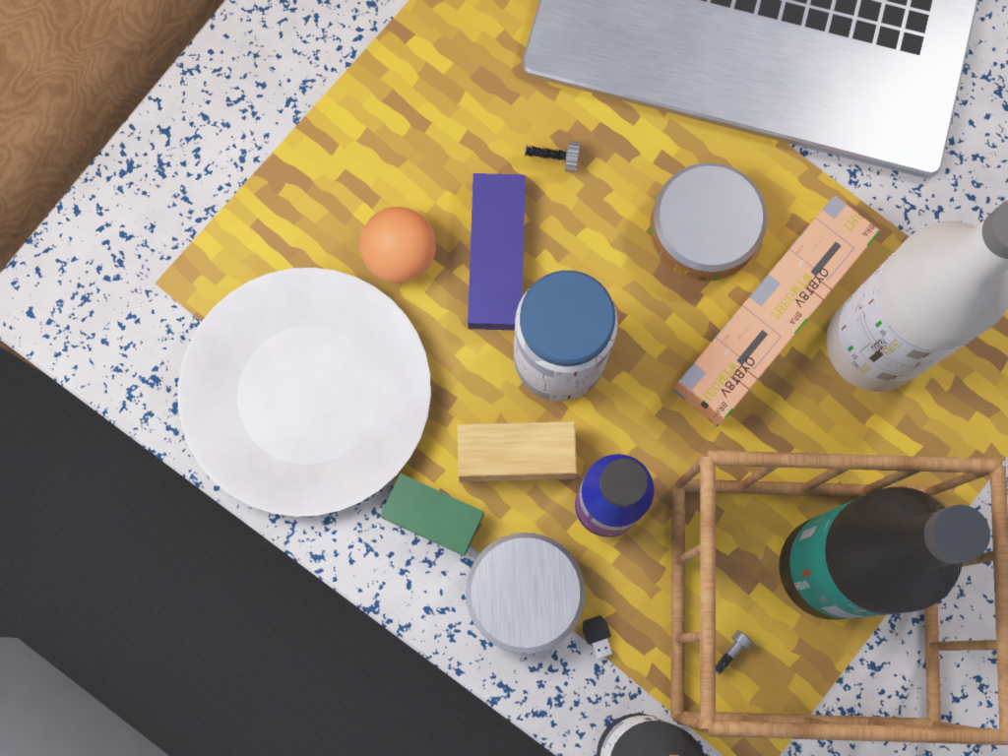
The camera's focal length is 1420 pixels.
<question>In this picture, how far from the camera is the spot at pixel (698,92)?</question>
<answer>1101 millimetres</answer>
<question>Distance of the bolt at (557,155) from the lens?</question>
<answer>1088 millimetres</answer>
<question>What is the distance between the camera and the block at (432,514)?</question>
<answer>1028 millimetres</answer>
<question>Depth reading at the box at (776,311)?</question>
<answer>1041 millimetres</answer>
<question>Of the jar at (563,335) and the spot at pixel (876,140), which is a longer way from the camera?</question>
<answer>The spot at pixel (876,140)</answer>
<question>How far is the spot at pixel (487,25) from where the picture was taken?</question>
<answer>1124 millimetres</answer>
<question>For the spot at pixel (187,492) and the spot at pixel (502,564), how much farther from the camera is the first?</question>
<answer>764 millimetres</answer>
